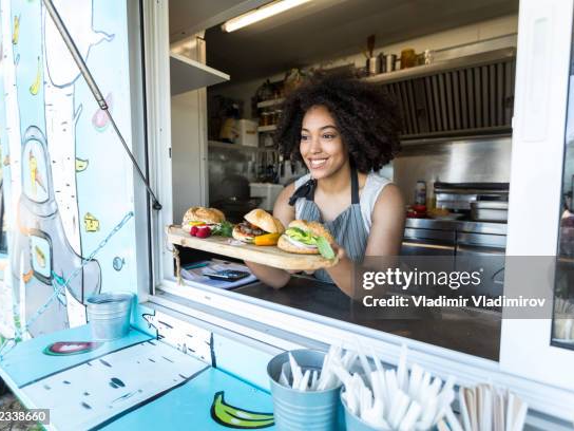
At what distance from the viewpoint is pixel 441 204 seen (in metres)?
3.54

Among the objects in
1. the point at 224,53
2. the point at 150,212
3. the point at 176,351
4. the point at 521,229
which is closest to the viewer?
the point at 521,229

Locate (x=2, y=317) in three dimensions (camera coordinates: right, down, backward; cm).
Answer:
(-245, 88, -282)

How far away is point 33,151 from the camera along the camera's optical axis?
2164 millimetres

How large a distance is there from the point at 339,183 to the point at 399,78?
82.6 inches

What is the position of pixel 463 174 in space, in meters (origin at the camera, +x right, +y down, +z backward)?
(1.98, -0.45, -3.57)

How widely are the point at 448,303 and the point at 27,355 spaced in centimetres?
156

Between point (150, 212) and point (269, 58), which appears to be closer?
point (150, 212)

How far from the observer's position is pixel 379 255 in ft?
4.60

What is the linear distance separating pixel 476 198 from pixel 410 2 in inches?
76.8

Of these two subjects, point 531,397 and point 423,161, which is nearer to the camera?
point 531,397

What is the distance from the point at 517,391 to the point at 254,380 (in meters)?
0.67

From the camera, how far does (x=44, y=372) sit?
3.49ft

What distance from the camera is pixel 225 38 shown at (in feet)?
10.6

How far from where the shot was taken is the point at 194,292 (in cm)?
132

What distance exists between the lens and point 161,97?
54.3 inches

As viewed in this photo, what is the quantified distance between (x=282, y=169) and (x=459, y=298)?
10.9 ft

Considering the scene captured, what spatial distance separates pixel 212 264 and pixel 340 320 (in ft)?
3.39

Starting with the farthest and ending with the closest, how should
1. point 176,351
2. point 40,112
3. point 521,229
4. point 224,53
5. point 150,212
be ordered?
point 224,53 → point 40,112 → point 150,212 → point 176,351 → point 521,229

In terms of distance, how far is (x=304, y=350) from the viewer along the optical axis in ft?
2.72

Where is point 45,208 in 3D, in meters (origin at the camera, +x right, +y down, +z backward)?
(-1.54, -0.04, -2.08)

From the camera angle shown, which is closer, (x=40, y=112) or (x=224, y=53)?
(x=40, y=112)

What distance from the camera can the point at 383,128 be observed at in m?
1.60
